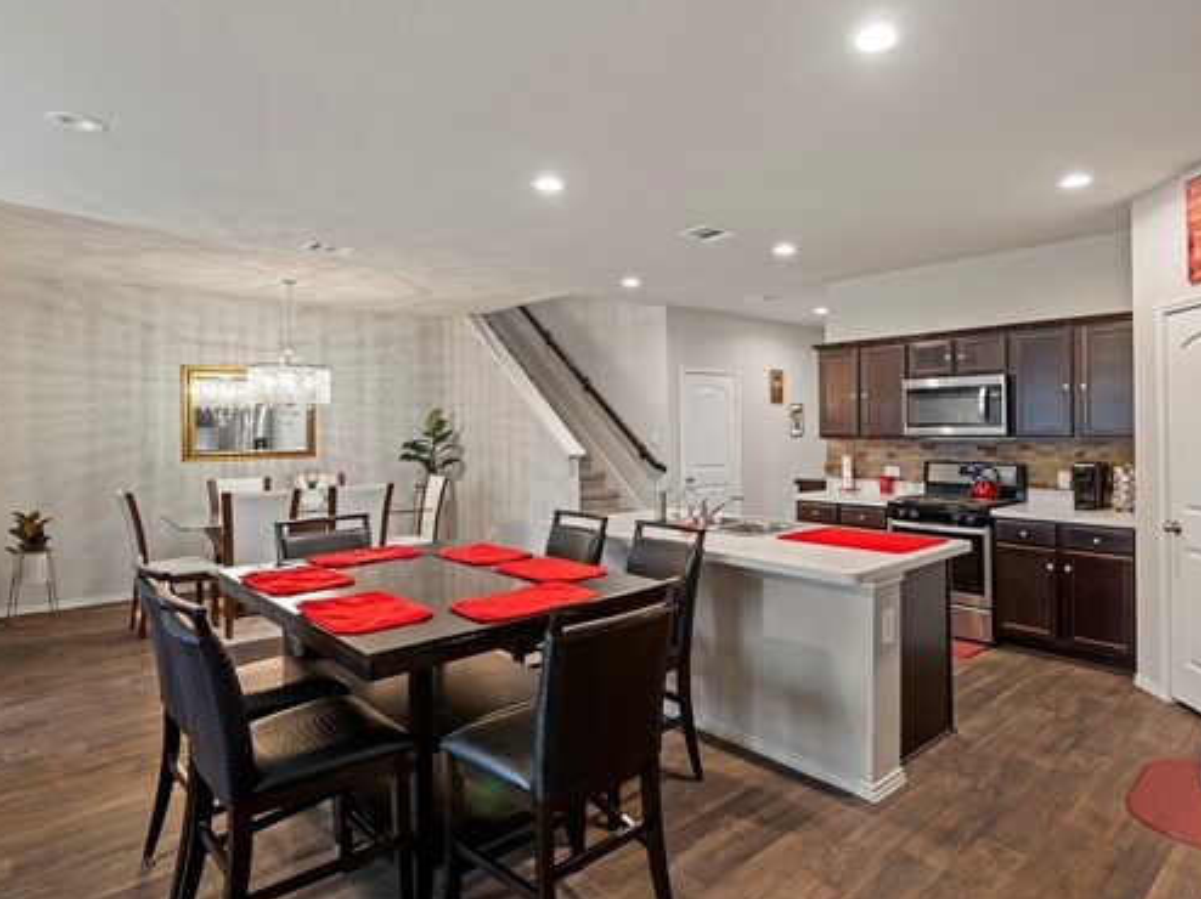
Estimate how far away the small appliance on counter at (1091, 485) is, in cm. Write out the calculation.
Opposite edges: (1091, 460), (1091, 511)
Real size ≈ 32.7 cm
Size in pixels = 511 − 460 = 51 px
Focal length ≈ 740 px
Depth = focal length × real size / size in pixels = 740 × 32.7 / 51 = 474.5 cm
